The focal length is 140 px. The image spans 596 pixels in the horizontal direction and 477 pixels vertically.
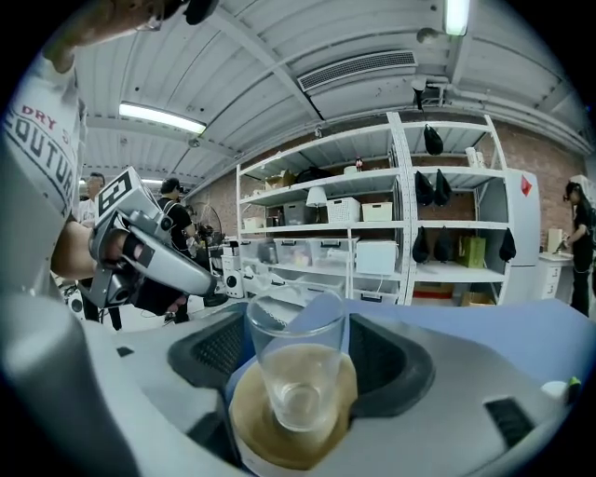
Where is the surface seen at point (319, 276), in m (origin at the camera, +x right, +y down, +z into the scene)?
(0.217, 0.334, 1.378)

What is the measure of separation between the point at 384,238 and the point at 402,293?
2.393 feet

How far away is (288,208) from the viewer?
1.468 meters

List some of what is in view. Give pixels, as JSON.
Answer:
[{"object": "clear drinking glass", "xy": [296, 368]}]

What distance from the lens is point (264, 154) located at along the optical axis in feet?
7.602

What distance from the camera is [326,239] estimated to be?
1.158 m

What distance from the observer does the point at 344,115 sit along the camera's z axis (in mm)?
1424

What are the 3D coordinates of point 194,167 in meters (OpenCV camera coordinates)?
(-2.720, -1.985, 2.916)

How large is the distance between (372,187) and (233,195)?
8.864ft

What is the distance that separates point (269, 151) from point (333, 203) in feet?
6.148

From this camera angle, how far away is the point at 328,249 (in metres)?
1.203

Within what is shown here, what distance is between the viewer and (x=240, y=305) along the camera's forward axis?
26.4 cm

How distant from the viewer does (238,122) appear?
179.0 centimetres

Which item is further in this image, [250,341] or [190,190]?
[190,190]

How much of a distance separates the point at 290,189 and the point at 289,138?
4.192 ft

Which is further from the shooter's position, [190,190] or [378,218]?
[190,190]

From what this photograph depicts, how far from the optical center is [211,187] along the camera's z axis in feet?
10.826

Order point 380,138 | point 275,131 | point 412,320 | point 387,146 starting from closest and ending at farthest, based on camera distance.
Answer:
point 412,320
point 380,138
point 387,146
point 275,131
